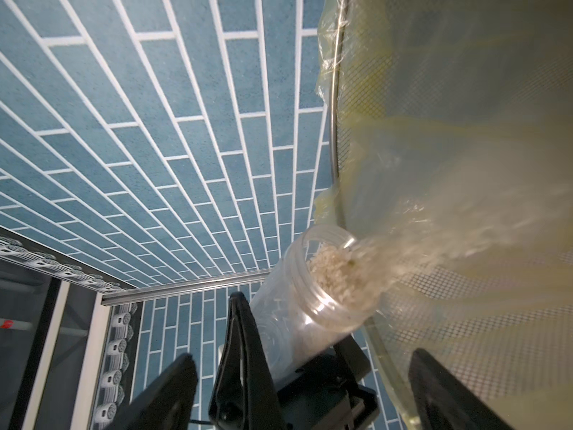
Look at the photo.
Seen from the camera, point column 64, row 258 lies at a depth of 58.5cm.
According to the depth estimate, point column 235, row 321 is 14.3cm from the camera.
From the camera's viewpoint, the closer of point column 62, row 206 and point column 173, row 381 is point column 173, row 381.
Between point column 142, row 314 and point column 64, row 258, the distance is 32.0cm.
